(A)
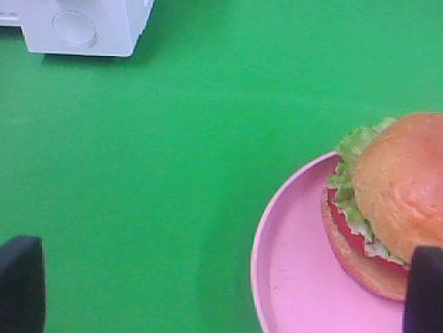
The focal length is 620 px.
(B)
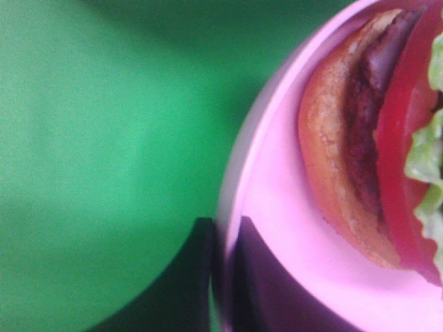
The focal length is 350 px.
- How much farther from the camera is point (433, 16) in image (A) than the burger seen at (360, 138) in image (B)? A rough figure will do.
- 44 cm
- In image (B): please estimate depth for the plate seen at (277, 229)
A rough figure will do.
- 14 cm
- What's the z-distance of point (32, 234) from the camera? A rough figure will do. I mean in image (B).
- 17 cm
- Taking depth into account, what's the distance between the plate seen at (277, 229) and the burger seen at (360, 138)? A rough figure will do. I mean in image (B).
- 5 cm
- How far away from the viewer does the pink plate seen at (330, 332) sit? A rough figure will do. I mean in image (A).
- 37 cm
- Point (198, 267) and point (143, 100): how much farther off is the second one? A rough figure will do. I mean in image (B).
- 11 cm
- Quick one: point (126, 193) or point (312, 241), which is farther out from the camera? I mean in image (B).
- point (126, 193)
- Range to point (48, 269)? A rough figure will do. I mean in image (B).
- 17 cm
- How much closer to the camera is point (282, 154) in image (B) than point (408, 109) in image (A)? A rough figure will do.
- 36 cm
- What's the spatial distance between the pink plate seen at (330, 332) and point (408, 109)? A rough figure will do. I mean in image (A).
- 21 cm
